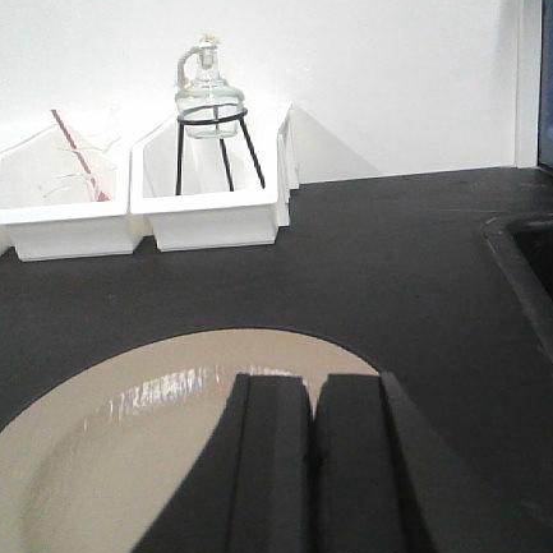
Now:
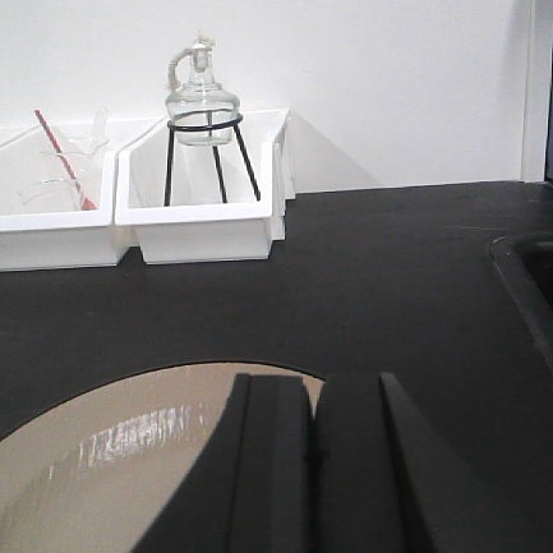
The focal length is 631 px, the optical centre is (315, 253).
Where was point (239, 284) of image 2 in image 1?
[247, 266]
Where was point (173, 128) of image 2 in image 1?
[182, 122]
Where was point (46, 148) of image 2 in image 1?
[63, 145]
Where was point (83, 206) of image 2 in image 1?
[99, 197]
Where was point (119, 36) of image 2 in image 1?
[128, 37]
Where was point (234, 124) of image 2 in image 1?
[239, 117]
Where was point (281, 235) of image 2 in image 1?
[286, 221]
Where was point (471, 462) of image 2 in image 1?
[461, 414]
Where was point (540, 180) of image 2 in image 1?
[533, 165]
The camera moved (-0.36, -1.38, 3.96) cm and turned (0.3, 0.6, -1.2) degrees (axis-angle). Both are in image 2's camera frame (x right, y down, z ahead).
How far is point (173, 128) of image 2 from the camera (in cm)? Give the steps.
Match in image 1: (182, 122)
Lens distortion: small
With the camera's turn undone = (182, 122) rotated by (-0.3, -0.6, 1.2) degrees = (178, 122)
Shift in y = 122 - 128 = -6 px, too small to triangulate
Estimated depth ~ 66.2 cm
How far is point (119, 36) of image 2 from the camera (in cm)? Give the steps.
Match in image 1: (128, 37)
Lens distortion: small
With the camera's turn undone = (128, 37) rotated by (-0.3, -0.6, 1.2) degrees = (126, 36)
Shift in x = 126 - 119 = 7 px, too small to triangulate
Estimated depth ~ 77.3 cm
